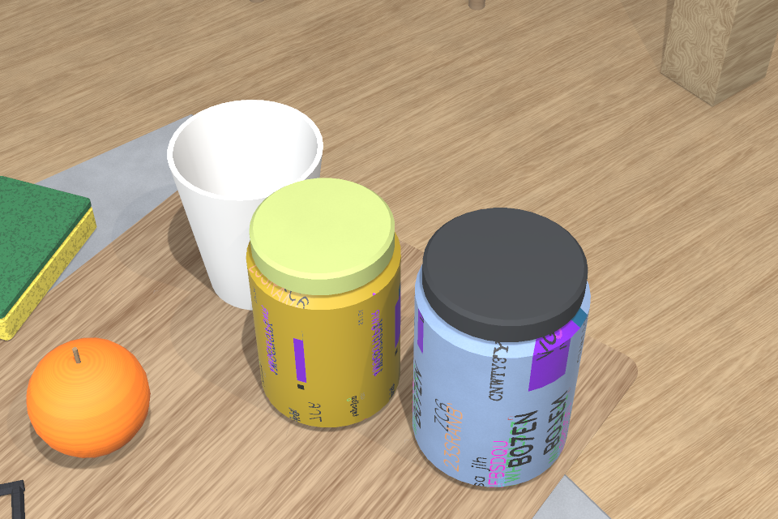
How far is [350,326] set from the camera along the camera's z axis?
0.579m

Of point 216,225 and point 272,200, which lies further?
point 216,225

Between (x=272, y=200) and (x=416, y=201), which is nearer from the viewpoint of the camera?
(x=272, y=200)

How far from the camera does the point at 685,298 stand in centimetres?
155.2

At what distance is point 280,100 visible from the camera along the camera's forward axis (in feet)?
6.059

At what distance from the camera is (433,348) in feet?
1.819

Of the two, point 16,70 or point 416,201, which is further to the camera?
point 16,70

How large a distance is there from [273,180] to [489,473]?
0.226 metres

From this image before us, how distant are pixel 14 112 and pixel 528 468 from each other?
1429 millimetres

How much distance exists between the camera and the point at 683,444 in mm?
1388

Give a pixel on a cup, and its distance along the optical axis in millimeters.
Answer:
(238, 167), 704 millimeters

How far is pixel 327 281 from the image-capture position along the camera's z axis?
0.558m

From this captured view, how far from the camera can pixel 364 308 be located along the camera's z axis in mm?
575

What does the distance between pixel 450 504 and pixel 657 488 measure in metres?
0.800

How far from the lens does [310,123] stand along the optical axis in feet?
2.183

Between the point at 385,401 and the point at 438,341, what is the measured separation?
106mm

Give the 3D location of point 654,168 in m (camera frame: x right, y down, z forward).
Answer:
(0.389, -0.134, 1.733)

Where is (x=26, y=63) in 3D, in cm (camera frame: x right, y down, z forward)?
(-58.8, -31.7, 191.7)
